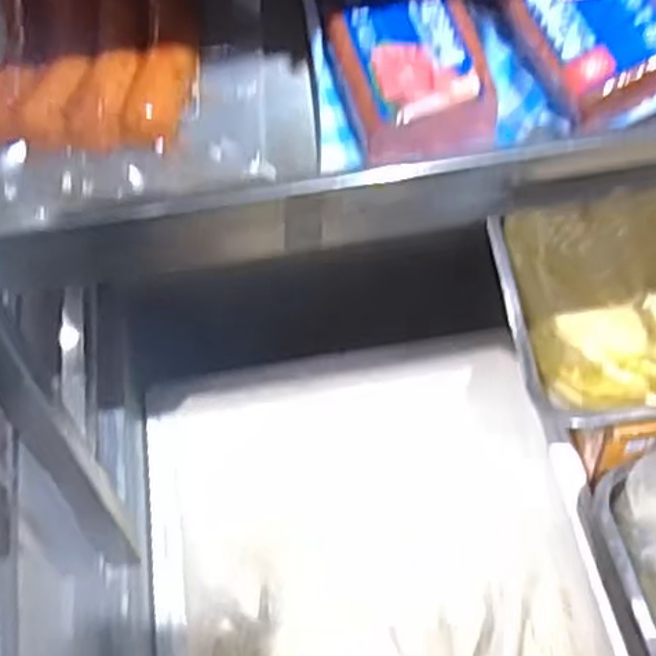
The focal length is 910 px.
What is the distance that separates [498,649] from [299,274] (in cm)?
41.9

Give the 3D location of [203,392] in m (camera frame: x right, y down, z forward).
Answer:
(-0.128, 0.066, 0.938)

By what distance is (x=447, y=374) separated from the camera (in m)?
0.988

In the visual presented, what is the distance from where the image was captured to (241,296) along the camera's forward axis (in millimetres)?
932

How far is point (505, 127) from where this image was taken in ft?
1.499

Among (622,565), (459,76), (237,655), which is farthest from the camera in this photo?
(237,655)

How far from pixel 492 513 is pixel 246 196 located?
0.647 metres

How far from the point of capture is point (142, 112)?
46.8 cm

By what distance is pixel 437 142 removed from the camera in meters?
0.452

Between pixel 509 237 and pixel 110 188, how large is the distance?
47.8cm

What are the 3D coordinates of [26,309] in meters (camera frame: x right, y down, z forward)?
(-0.210, -0.013, 0.643)

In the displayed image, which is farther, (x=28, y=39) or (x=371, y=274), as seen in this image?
(x=371, y=274)

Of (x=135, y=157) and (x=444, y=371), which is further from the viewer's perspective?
(x=444, y=371)

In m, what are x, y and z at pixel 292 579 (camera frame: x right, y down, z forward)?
(-0.037, 0.269, 0.961)

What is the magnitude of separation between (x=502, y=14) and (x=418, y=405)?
57.4 cm

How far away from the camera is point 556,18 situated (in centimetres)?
46.2

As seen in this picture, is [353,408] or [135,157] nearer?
[135,157]

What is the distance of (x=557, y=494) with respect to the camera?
87.3cm

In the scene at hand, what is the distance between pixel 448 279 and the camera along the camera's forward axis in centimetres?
96.3

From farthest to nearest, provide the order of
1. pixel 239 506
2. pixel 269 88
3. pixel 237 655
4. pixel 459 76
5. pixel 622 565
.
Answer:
pixel 239 506 > pixel 237 655 > pixel 622 565 > pixel 269 88 > pixel 459 76

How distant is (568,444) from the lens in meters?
0.866

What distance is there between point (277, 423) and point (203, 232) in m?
0.327

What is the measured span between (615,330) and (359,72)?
0.406 metres
